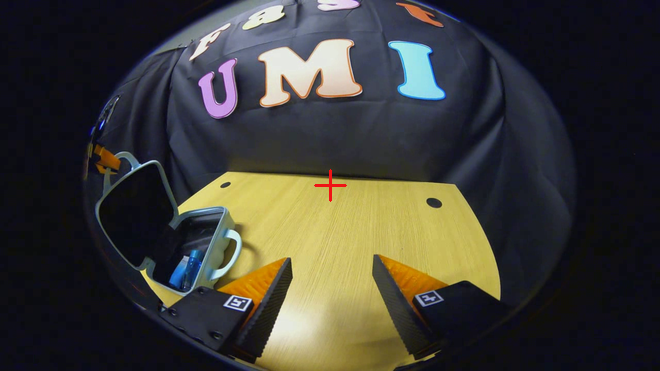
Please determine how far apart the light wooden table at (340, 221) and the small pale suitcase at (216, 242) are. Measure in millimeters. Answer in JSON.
{"estimate_mm": 326}
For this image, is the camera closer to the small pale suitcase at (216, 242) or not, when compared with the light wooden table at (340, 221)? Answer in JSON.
{"estimate": true}
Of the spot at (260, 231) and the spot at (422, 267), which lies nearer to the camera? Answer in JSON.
{"estimate": "spot at (422, 267)"}
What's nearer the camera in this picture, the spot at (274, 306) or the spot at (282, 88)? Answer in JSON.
{"estimate": "spot at (274, 306)"}
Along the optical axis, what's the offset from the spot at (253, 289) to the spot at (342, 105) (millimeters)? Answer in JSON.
{"estimate_mm": 389}
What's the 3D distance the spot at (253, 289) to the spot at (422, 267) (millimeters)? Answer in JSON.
{"estimate_mm": 338}
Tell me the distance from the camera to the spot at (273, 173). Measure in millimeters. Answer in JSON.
{"estimate_mm": 726}
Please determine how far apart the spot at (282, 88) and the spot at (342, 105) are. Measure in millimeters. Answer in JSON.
{"estimate_mm": 231}
